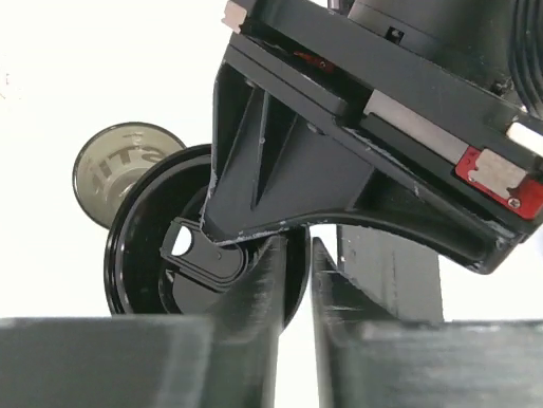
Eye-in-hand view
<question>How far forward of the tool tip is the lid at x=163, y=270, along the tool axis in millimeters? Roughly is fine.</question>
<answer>About 13 mm.</answer>
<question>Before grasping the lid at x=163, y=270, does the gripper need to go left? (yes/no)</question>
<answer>yes</answer>
